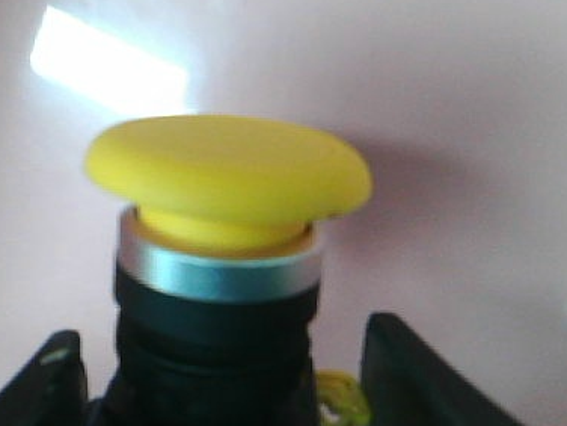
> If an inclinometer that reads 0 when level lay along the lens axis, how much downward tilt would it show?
Roughly 77°.
